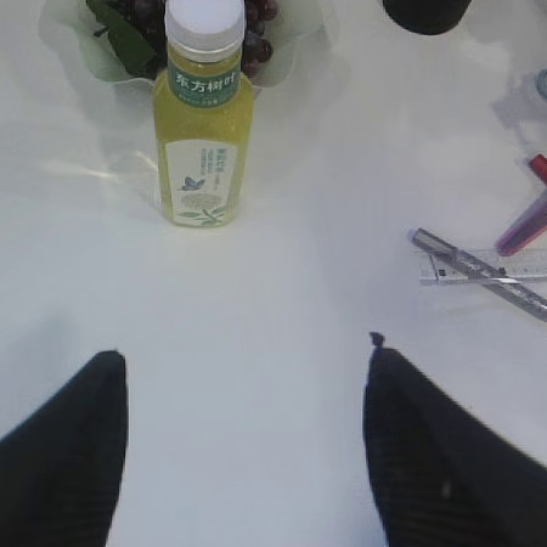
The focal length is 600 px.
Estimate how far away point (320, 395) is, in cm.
42.3
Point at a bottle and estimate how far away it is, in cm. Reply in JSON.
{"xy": [203, 96], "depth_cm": 32.9}
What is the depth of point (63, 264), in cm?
45.0
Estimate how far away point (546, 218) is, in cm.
48.3
